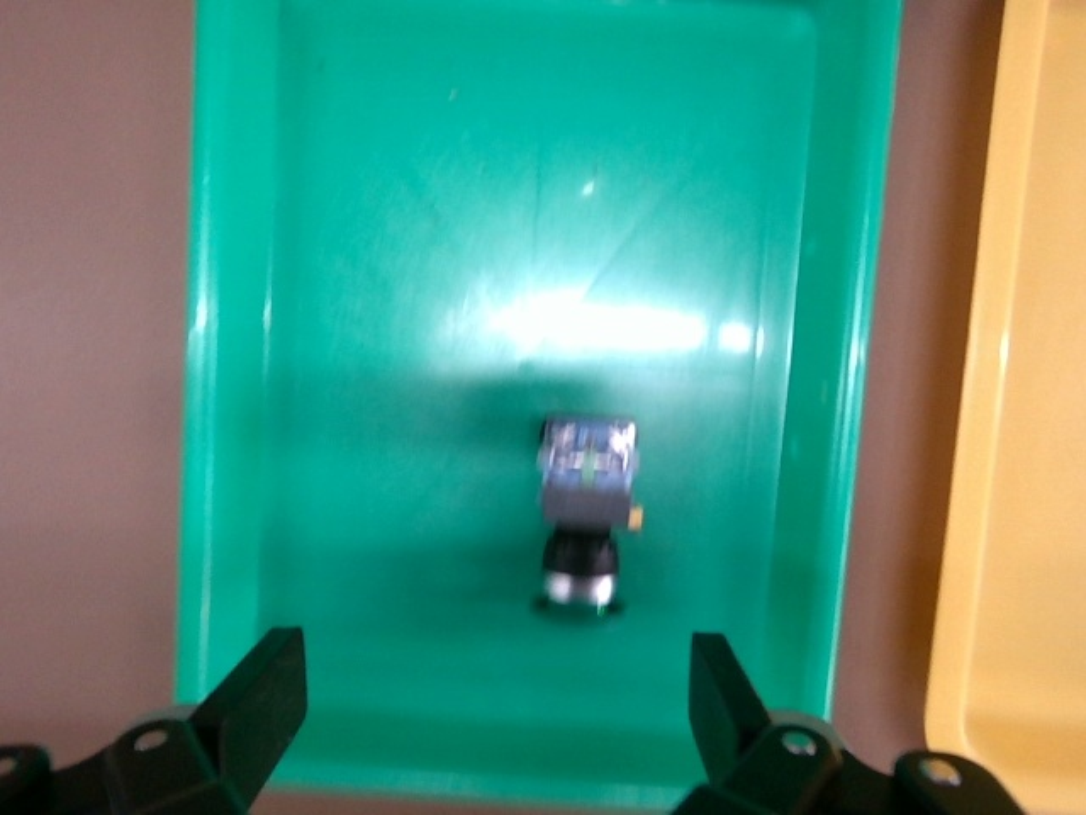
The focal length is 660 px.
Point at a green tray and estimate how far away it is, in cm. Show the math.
Position in the image: (484, 216)
Edges: (188, 385), (859, 406)
Size in pixels = √((859 − 188)² + (406 − 385)²) = 671 px
Physical size ≈ 24.8 cm
Distance = focal length × physical size ÷ size in pixels = 660 × 24.8 ÷ 671 = 24.4 cm
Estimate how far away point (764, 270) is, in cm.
26.0
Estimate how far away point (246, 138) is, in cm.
24.7
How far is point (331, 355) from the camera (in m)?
0.264
